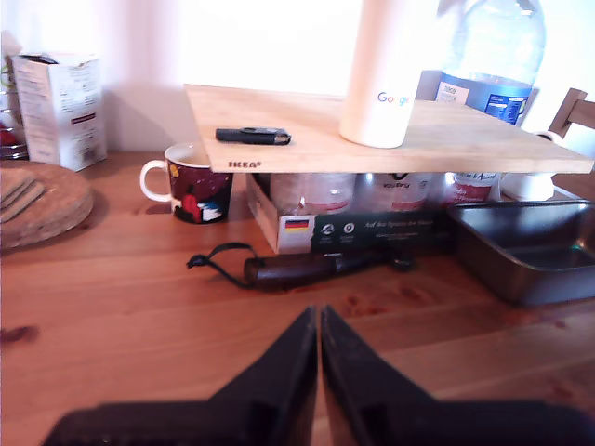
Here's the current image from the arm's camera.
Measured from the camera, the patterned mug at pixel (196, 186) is 49.1 cm away.
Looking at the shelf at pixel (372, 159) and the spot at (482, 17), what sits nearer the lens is the shelf at pixel (372, 159).
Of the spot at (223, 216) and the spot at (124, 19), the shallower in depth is the spot at (223, 216).
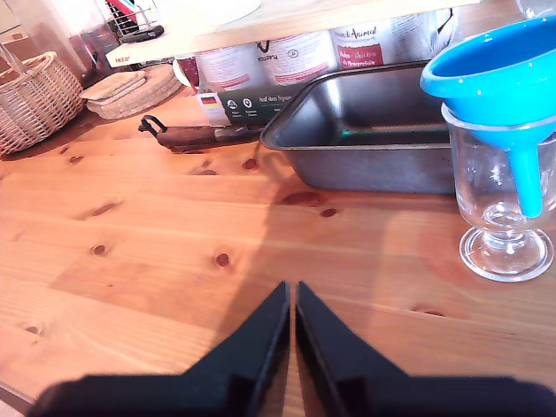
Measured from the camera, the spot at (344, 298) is 28.4 cm away.
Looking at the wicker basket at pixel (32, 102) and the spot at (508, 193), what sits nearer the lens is the spot at (508, 193).
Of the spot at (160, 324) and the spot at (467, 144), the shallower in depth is the spot at (467, 144).
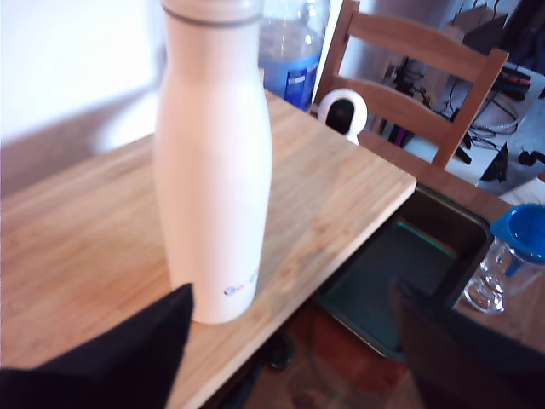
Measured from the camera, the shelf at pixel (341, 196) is 42.7 cm away.
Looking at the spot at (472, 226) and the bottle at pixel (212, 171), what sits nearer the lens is the bottle at pixel (212, 171).
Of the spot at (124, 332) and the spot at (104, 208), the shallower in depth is the spot at (124, 332).
